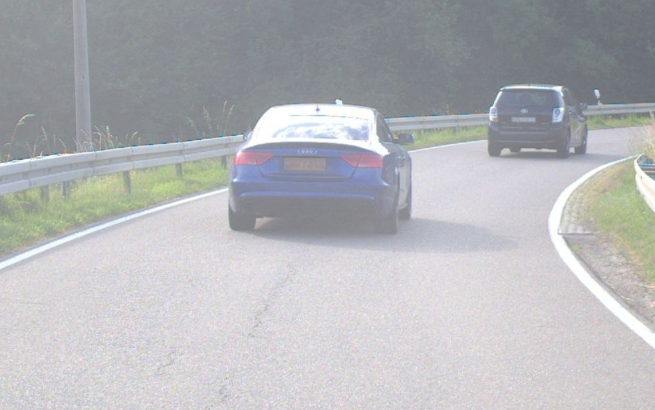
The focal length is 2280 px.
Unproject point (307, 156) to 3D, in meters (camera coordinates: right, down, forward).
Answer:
(-0.20, -0.49, 23.12)

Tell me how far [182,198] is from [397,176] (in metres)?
7.72

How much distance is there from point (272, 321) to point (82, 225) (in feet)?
28.6

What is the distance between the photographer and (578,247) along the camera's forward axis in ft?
78.0

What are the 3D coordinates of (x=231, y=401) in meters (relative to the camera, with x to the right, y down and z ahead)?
(-0.51, 1.02, 12.05)

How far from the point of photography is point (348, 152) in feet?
75.7

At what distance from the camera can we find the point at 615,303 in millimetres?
17724

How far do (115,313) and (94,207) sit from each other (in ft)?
33.9

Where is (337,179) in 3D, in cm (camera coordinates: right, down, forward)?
(10, -26, 2298)

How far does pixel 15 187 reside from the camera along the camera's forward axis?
73.7 ft

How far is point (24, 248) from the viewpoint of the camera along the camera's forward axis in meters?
21.0

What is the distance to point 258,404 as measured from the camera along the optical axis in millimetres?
11922

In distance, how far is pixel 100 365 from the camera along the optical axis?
44.1 ft

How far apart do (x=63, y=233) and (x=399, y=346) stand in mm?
9103

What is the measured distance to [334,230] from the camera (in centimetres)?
2525

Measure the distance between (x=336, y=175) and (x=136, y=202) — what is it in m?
5.76

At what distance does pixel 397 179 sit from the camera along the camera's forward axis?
23.2 metres
